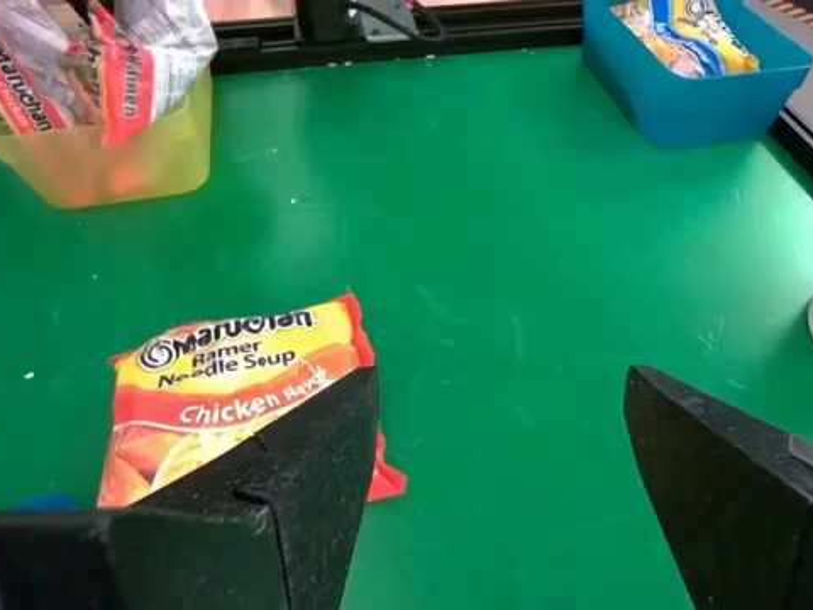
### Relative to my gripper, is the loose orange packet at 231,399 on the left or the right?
Left

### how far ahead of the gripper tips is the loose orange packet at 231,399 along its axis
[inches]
5 inches

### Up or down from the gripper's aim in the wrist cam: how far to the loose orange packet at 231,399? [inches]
3 inches down

